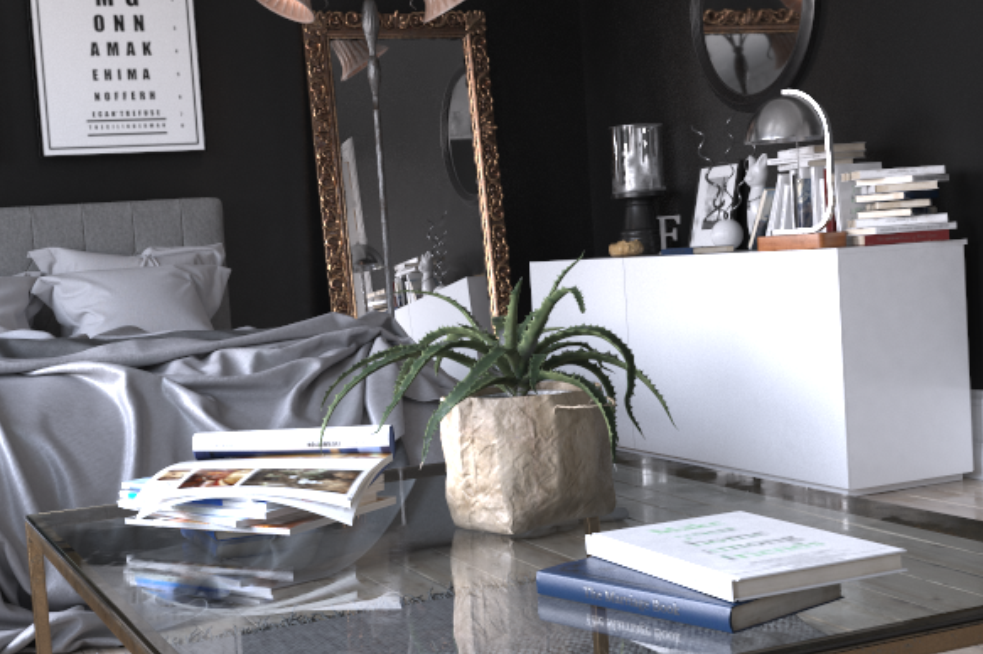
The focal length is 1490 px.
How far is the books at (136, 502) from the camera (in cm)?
227.0
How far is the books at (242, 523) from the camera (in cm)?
224.9
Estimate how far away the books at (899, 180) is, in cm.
544.1
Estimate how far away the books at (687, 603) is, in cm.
166.3
